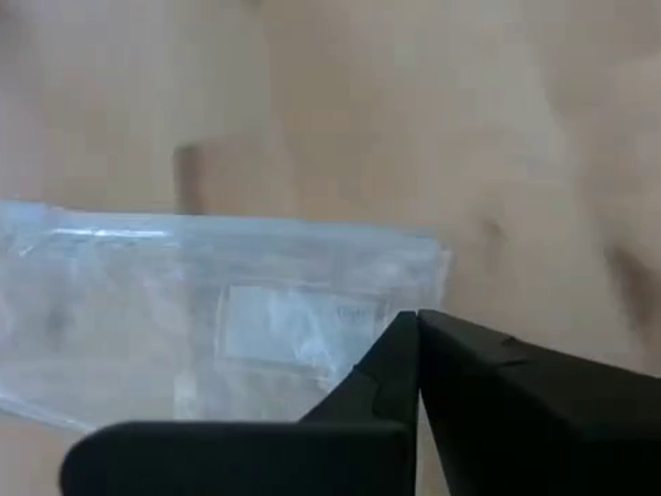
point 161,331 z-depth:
156 mm.
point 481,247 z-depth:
134 mm.
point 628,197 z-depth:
126 mm.
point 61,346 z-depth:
165 mm.
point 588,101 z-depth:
136 mm.
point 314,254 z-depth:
148 mm.
